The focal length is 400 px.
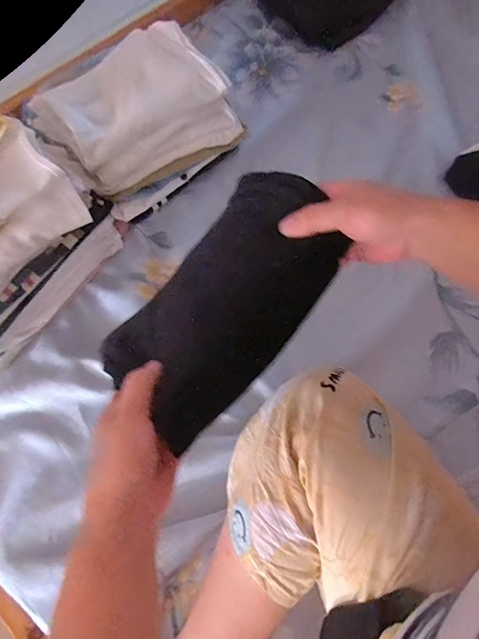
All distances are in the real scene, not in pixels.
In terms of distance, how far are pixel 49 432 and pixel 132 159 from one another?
1.300 ft

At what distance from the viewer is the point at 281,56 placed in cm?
82.3

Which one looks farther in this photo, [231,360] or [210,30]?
[210,30]

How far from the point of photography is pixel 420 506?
0.406 m

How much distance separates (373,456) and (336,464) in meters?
0.041

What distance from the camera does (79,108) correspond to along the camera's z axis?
0.568 meters

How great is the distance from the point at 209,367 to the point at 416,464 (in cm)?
25.4

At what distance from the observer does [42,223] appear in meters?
0.509

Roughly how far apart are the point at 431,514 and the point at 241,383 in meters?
0.241

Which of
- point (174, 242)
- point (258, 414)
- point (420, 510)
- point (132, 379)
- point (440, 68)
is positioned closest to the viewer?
point (132, 379)

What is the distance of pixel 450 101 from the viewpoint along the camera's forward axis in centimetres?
79.3

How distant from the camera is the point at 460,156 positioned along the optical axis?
0.735 meters

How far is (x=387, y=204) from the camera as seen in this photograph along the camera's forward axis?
0.314 meters

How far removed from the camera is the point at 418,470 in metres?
0.427

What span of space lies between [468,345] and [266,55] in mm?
678

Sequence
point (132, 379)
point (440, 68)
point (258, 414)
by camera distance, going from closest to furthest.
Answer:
1. point (132, 379)
2. point (258, 414)
3. point (440, 68)

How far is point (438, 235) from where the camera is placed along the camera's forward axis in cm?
31.6

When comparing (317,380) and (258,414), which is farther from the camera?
(258,414)

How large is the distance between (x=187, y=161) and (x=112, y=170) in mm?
125

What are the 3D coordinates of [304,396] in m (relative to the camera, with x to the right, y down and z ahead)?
(0.076, 0.089, 0.469)

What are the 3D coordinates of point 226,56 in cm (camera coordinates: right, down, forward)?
(-2.6, -53.5, 82.6)

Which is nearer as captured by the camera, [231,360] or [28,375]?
[231,360]

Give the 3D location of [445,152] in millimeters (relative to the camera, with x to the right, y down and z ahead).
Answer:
(387, -313, 762)
